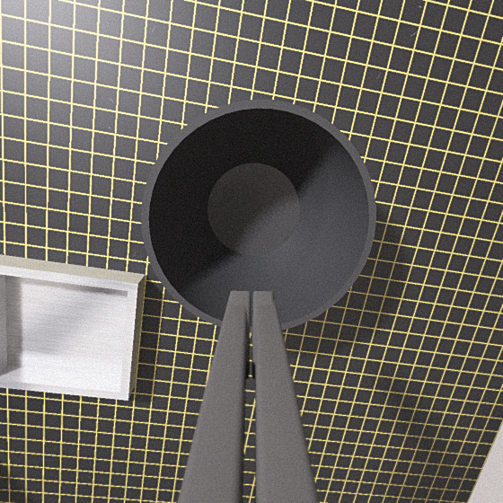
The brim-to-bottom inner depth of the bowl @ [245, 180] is 6.8 cm.
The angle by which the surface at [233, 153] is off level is 56°.
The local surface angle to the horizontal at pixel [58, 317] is 0°.
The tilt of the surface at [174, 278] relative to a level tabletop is 83°.
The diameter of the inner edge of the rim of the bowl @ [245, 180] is 13.1 cm.
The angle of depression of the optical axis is 75°.
